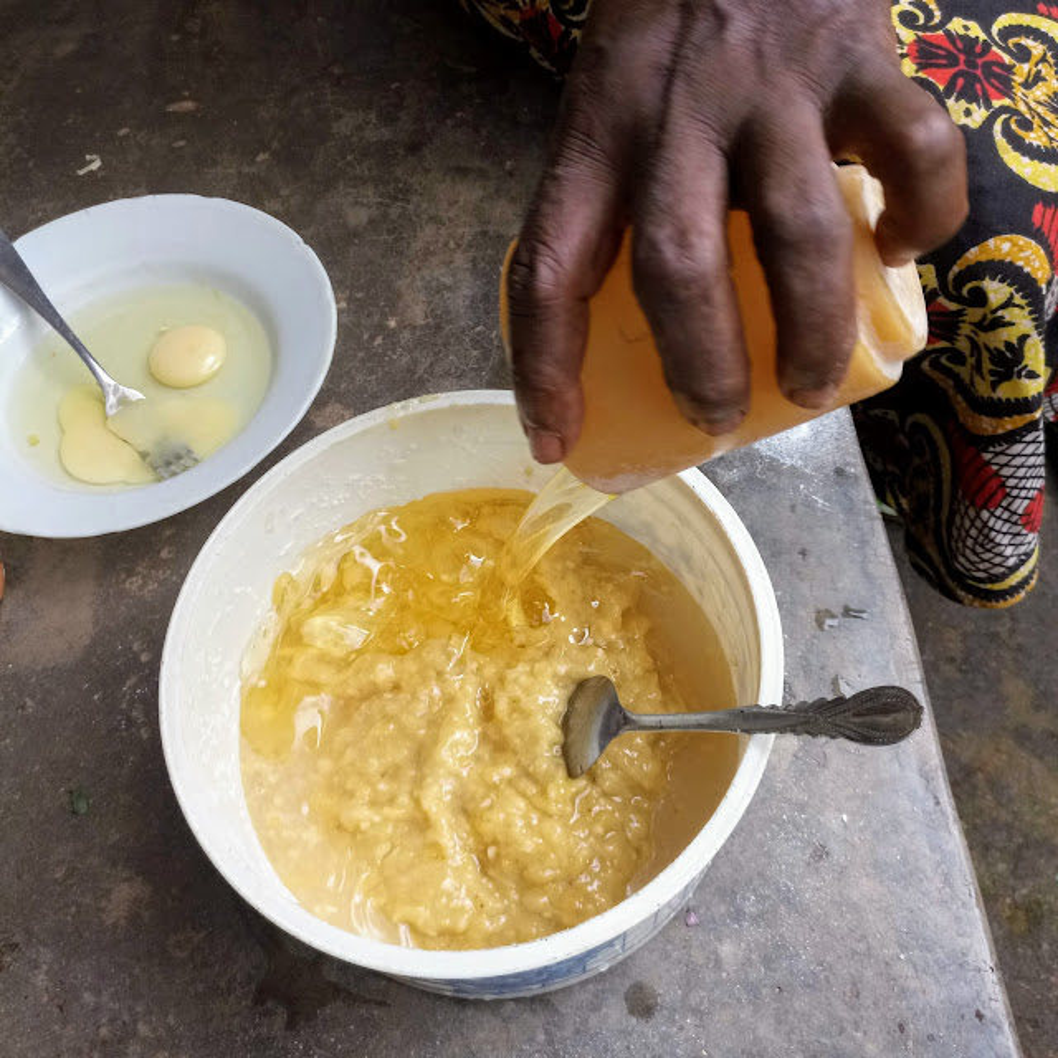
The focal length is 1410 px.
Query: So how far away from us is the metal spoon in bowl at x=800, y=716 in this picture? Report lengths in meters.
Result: 0.553m
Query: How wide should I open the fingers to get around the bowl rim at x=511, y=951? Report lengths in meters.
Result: 0.226m
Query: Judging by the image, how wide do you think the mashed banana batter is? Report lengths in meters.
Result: 0.209m
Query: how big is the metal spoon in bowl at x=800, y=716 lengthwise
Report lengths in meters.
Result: 0.143m
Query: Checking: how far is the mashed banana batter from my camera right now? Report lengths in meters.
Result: 0.634m
